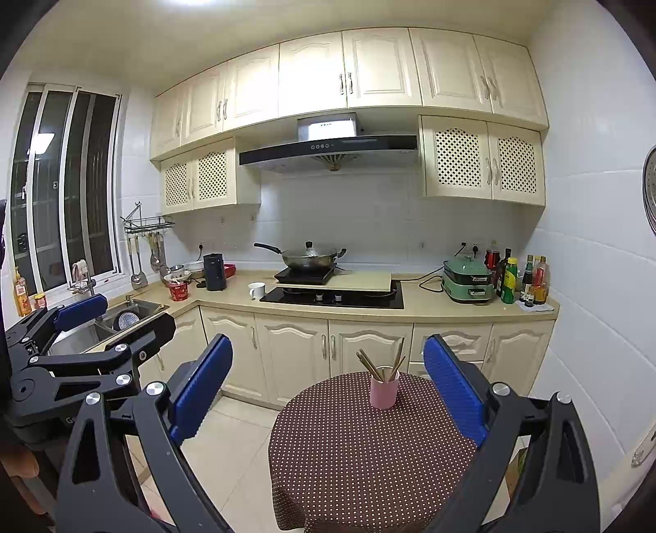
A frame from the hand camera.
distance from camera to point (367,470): 42.8 centimeters.
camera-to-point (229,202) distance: 143.9 centimeters.
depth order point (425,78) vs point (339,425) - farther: Point (425,78).
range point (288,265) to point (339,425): 95.6 centimeters.
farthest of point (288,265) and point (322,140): Point (288,265).
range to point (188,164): 145.9 centimeters.
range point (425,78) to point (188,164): 155.8 centimeters.
